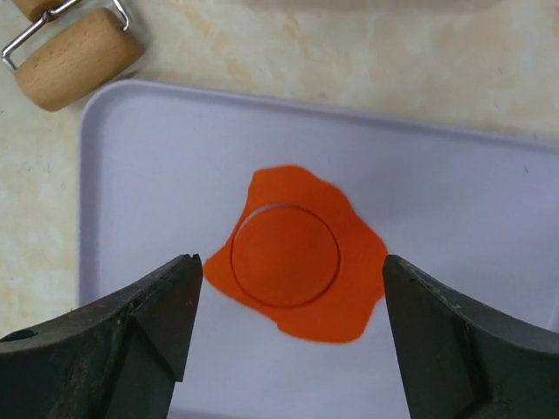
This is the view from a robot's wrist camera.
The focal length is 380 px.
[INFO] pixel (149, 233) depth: 24.0 cm
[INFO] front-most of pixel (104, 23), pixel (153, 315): Pixel (153, 315)
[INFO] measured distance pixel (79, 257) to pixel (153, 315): 16.2 cm
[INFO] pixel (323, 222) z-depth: 22.6 cm
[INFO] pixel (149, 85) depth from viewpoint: 21.1 cm
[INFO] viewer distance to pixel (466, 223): 22.1 cm
